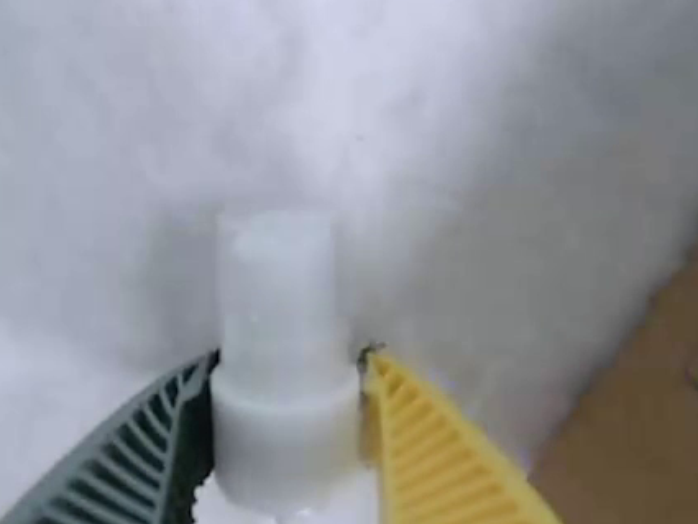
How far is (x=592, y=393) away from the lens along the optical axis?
0.473ft

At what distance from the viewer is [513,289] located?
0.137 metres

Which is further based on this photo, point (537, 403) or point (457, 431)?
point (537, 403)

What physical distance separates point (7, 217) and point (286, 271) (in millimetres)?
52

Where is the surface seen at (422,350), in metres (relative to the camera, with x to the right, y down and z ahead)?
(0.014, 0.016, 0.140)

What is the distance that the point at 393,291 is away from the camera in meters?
0.135

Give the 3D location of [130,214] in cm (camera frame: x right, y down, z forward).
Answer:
(-3.7, -0.8, 12.4)

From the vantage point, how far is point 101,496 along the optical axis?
3.59 inches

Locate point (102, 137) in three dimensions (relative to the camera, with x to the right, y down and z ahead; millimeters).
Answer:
(-40, -20, 119)

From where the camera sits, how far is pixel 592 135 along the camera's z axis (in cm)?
12.7

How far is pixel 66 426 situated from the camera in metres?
0.139

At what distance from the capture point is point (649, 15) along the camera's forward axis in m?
0.120

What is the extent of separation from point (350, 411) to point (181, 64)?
0.197 feet

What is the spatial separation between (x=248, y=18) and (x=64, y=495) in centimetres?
7.3

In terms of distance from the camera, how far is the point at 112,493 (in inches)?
3.60

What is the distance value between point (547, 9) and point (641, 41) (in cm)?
1.6

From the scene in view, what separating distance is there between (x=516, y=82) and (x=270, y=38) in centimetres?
4.0

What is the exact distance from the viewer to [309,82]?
11.9 cm

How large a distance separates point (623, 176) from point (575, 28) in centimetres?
2.7
